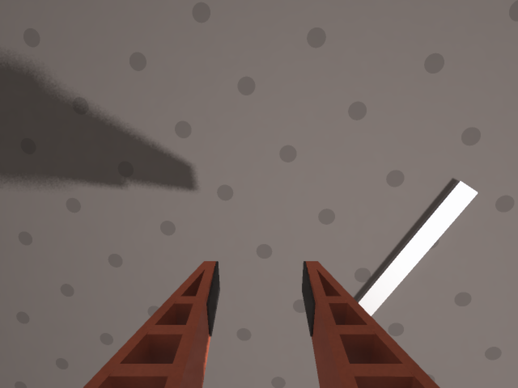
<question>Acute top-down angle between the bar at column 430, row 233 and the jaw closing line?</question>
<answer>About 58°.</answer>
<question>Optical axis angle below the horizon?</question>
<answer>About 76°.</answer>
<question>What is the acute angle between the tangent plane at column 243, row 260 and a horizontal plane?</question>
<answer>About 0°.</answer>
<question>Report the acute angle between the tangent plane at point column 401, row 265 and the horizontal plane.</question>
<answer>About 0°.</answer>
